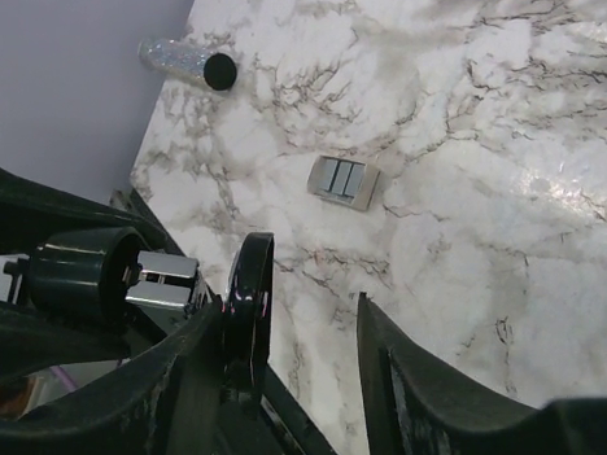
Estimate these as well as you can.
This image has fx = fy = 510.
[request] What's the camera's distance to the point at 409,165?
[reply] About 12.6 inches.
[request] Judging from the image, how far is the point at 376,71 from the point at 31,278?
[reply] My estimate is 11.5 inches.
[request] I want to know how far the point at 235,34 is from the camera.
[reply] It's 22.6 inches away.
